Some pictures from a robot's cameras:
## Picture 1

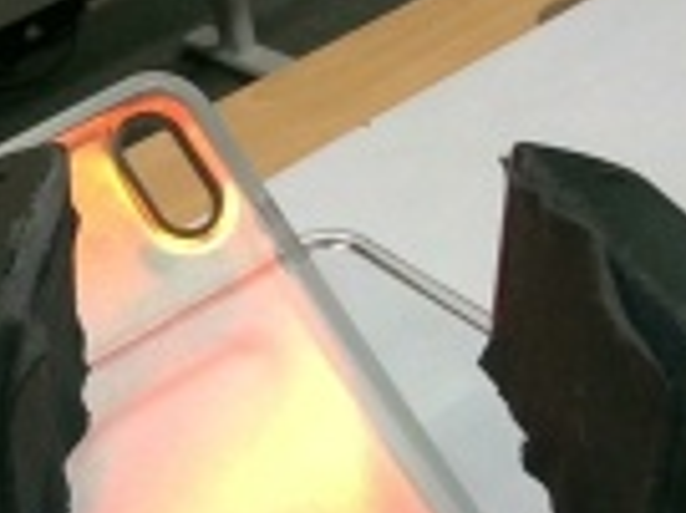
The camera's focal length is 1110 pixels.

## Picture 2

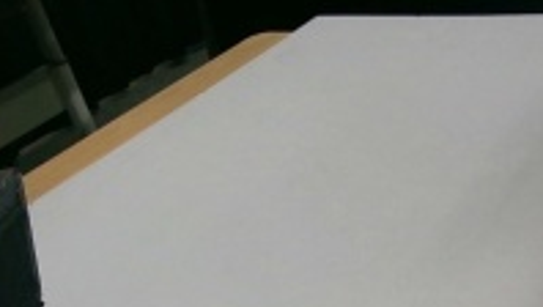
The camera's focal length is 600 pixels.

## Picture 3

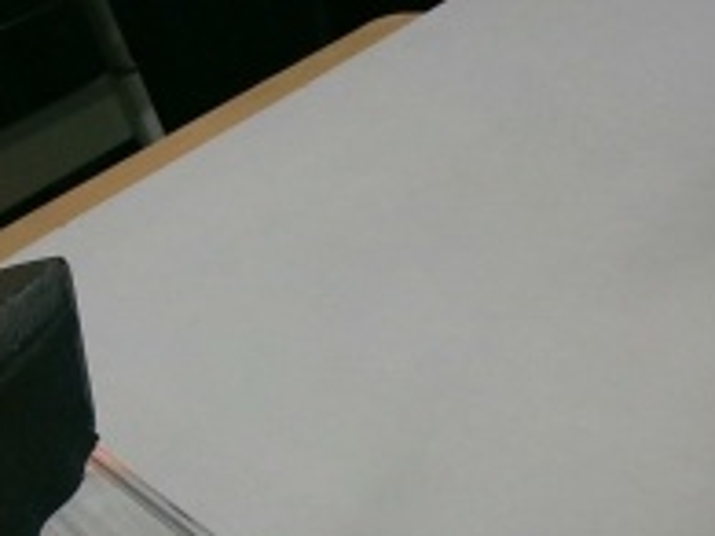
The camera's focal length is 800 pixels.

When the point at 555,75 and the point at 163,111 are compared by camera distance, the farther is the point at 163,111.
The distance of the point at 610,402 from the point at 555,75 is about 28.7 centimeters.
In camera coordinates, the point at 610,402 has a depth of 24.0 centimeters.
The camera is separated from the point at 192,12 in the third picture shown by 238.7 centimeters.
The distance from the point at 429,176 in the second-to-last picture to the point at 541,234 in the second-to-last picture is 8.5 centimeters.
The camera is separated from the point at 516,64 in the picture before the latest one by 48.3 centimeters.
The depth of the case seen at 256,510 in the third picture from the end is 21.3 centimeters.
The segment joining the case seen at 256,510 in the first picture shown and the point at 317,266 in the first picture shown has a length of 5.2 centimeters.
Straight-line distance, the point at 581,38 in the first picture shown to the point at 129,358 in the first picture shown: 29.8 centimeters.
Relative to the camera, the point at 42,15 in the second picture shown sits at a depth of 171.3 centimeters.
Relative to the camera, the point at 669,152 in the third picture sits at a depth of 36.7 centimeters.
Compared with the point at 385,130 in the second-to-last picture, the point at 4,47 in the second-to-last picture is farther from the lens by 136.7 centimeters.
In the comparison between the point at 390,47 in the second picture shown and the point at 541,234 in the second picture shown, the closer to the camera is the point at 541,234 in the second picture shown.
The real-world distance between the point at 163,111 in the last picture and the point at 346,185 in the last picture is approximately 209.6 centimeters.
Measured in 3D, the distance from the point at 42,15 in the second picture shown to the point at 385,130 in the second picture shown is 151.3 centimeters.
